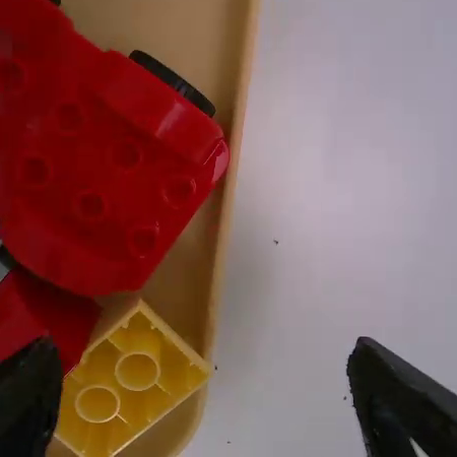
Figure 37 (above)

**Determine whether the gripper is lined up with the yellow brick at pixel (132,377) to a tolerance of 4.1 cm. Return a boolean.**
True

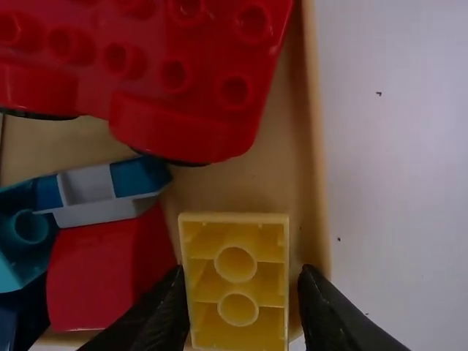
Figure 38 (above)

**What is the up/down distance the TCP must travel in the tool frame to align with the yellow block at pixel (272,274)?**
In the end effector frame, the vertical misalignment between the approach axis and the yellow block at pixel (272,274) is 0.8 cm up.

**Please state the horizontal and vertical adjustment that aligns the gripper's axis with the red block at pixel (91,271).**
Lining up the fingers on the red block at pixel (91,271) means moving them 4.7 cm left and 0.8 cm up.

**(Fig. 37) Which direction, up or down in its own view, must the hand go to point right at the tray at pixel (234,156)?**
In image space, the end effector points at the tray at pixel (234,156) after moving up.

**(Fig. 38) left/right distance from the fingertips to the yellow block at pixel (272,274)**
Measured sideways from the fingers, the position of the yellow block at pixel (272,274) is 0.9 cm right.

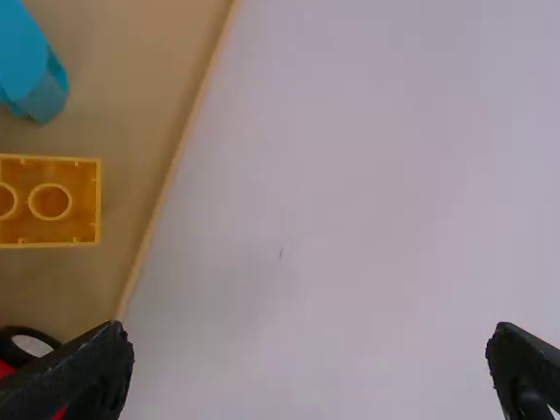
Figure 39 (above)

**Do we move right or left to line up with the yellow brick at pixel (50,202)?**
The yellow brick at pixel (50,202) is positioned to the gripper's left.

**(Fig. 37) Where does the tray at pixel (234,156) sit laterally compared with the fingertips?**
Laterally, the tray at pixel (234,156) lies away from the gripper tips by 0.9 cm right.

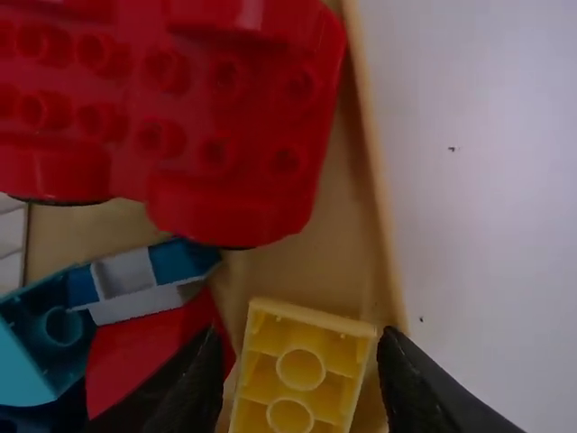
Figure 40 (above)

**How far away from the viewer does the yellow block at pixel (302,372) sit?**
From the lens, the yellow block at pixel (302,372) is about 9.6 cm away.

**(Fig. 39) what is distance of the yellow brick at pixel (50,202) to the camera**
The estimated depth of the yellow brick at pixel (50,202) from the camera is 13.2 cm.

